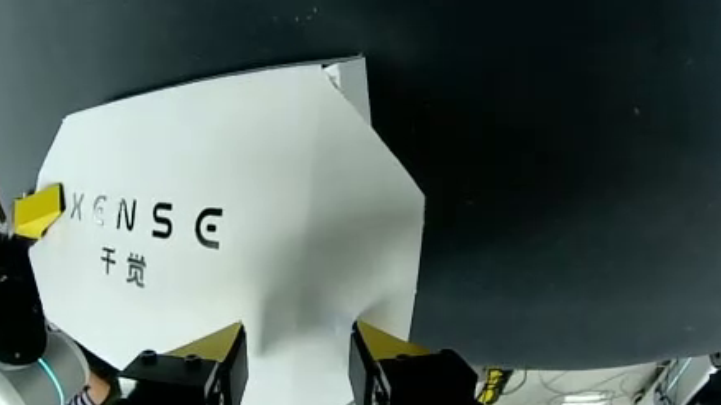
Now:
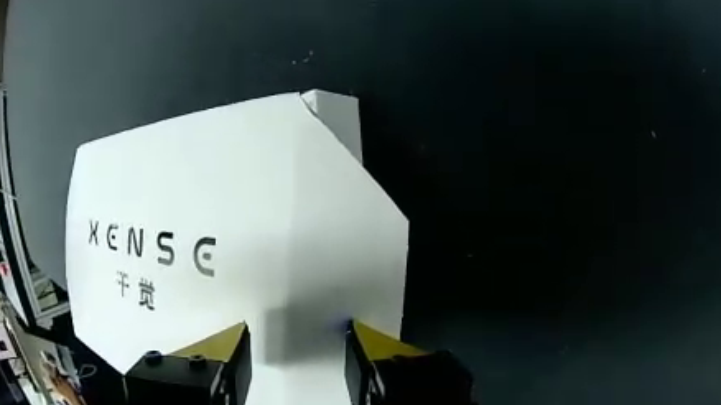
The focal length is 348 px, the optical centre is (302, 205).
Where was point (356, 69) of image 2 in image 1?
[365, 26]
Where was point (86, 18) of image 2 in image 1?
out of view
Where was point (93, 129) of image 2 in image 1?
[71, 99]
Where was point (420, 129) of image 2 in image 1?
[428, 91]
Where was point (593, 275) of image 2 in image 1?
[576, 222]
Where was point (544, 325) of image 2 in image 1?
[534, 261]
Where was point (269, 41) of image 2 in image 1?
out of view
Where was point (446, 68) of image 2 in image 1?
[454, 36]
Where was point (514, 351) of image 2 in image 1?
[508, 282]
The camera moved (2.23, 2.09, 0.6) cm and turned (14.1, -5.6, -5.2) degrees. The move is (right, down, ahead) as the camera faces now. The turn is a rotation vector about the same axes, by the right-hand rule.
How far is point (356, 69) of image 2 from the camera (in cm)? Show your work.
In image 1: (365, 26)
Lens distortion: too large to triangulate
Depth ≈ 13.8 cm
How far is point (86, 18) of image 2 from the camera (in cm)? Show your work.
In image 1: out of view, so can't triangulate
Depth ≈ 26.0 cm
